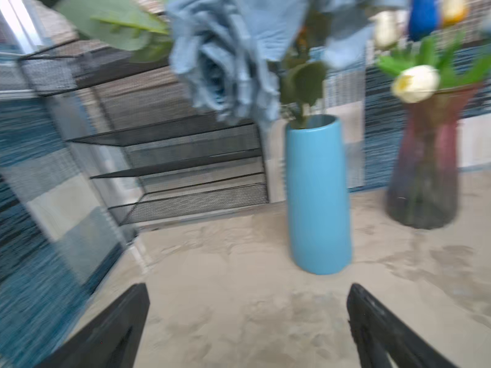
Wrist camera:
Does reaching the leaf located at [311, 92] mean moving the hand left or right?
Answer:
right
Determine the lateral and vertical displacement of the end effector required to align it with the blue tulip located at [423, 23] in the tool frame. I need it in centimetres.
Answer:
right by 22.4 and up by 13.2
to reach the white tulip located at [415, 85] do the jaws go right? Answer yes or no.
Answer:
Yes
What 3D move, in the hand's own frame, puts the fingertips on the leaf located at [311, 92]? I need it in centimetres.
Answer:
right by 7.8, up by 6.4 and forward by 18.7
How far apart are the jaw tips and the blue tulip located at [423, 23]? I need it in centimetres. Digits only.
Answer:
35.5
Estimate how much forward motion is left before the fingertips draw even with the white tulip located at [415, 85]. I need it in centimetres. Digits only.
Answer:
17.3
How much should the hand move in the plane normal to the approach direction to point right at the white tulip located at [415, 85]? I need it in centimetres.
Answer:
right by 18.4 and up by 7.2
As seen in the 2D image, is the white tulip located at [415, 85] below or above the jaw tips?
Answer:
Above
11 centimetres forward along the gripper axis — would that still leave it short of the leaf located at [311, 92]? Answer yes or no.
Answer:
Yes
